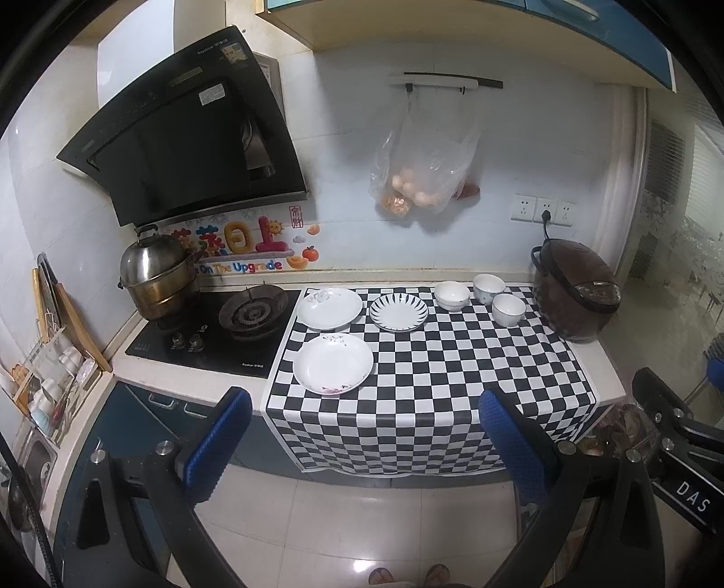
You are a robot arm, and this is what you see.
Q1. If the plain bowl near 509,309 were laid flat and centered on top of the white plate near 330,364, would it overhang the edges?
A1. no

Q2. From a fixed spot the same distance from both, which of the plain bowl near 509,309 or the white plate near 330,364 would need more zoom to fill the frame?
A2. the plain bowl

